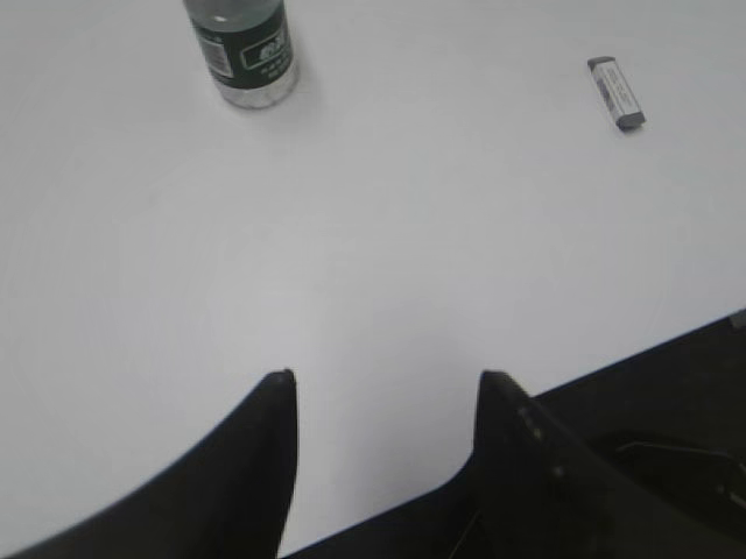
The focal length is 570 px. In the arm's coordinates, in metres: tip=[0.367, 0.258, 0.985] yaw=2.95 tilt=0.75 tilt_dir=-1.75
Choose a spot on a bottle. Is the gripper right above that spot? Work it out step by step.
Bottle: at (241, 34)
Where the gripper would land: (381, 465)
Offset right in the picture ≈ -0.084 m
Offset up in the picture ≈ 0.236 m
Picture right, in the arm's axes = (cos(yaw), sin(yaw)) = (cos(2.95), sin(2.95)) = (-0.982, 0.190)
Picture up, in the arm's axes = (-sin(yaw), cos(yaw)) = (-0.190, -0.982)
Move = offset right × picture right + offset up × picture up = -0.084 × (-0.982, 0.190) + 0.236 × (-0.190, -0.982) = (0.038, -0.248) m
Target = tip + move = (0.367, 0.258) + (0.038, -0.248) = (0.405, 0.010) m
Distance to move = √(0.038² + (-0.248)²) = 0.251 m
Lined up (within 0.02 m)? 0.251 ≥ 0.02, so no
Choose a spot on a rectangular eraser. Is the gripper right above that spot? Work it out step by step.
Rectangular eraser: at (612, 84)
Where the gripper would land: (381, 465)
Offset right in the picture ≈ 0.159 m
Offset up in the picture ≈ 0.250 m
Picture right, in the arm's axes = (cos(yaw), sin(yaw)) = (cos(2.95), sin(2.95)) = (-0.982, 0.190)
Picture up, in the arm's axes = (-sin(yaw), cos(yaw)) = (-0.190, -0.982)
Move = offset right × picture right + offset up × picture up = 0.159 × (-0.982, 0.190) + 0.250 × (-0.190, -0.982) = (-0.204, -0.215) m
Target = tip + move = (0.367, 0.258) + (-0.204, -0.215) = (0.163, 0.043) m
Distance to move = √((-0.204)² + (-0.215)²) = 0.296 m
Lined up (within 0.02 m)? 0.296 ≥ 0.02, so no
